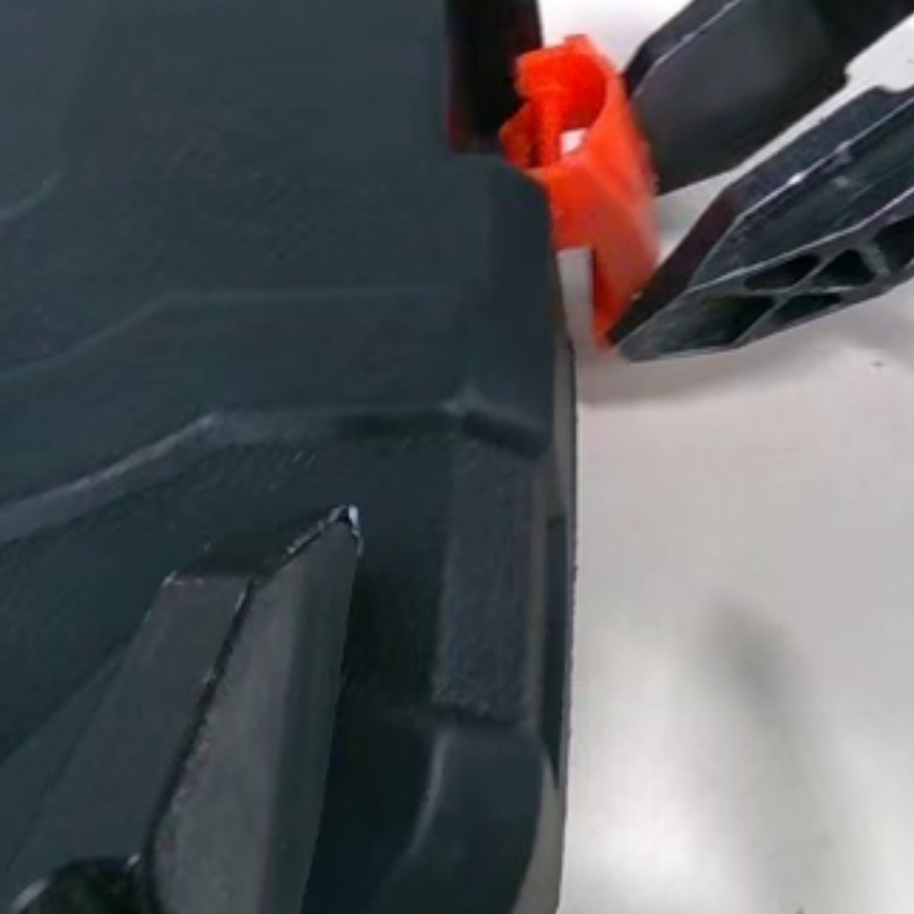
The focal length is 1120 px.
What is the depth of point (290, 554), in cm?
8.8
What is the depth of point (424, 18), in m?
0.146
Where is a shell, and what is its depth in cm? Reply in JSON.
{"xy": [83, 228], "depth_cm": 12.4}
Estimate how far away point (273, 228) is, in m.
0.126
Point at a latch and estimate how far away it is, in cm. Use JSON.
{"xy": [571, 177], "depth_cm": 15.1}
